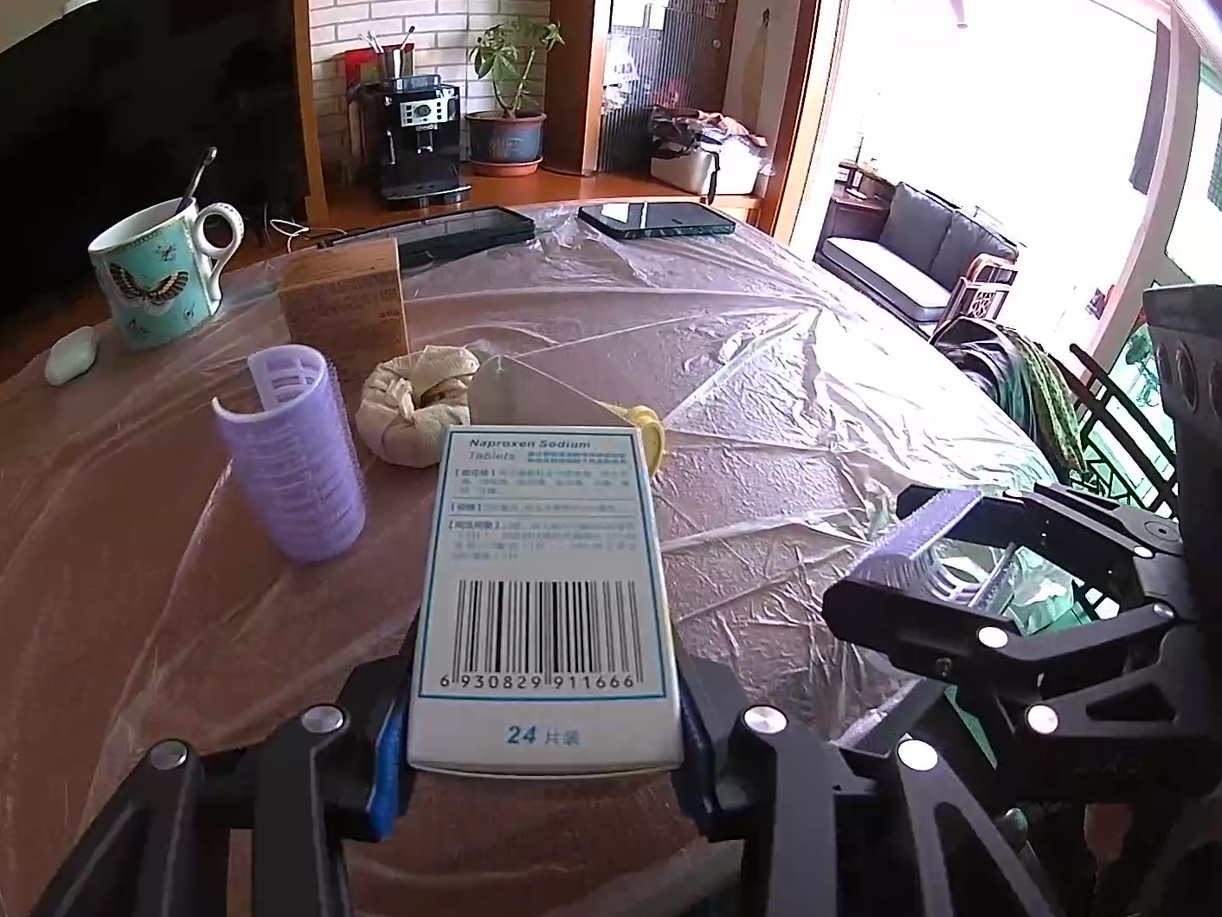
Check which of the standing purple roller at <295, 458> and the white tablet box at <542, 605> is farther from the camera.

standing purple roller

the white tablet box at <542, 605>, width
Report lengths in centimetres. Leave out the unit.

4.4

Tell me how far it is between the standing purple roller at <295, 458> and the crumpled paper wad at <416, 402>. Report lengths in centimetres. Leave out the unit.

7.7

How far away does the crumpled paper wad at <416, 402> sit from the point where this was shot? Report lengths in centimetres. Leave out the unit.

21.5

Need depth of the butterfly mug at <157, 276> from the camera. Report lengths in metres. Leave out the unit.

0.246

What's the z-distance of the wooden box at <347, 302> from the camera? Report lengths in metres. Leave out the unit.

0.222

